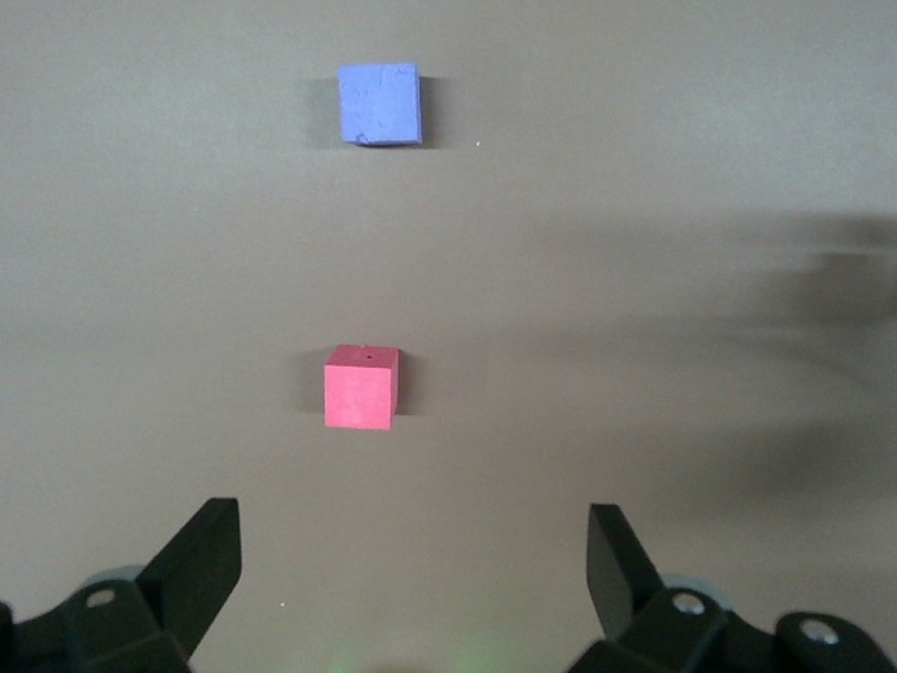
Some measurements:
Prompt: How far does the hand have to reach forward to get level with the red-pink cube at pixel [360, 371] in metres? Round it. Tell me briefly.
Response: About 0.36 metres.

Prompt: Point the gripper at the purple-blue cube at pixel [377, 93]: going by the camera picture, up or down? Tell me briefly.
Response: Shift up.

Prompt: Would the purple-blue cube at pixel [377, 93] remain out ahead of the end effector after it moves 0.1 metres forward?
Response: Yes

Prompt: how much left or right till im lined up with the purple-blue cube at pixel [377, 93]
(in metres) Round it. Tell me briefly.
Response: Looks like 0.05 metres left.

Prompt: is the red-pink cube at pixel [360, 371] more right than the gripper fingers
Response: No

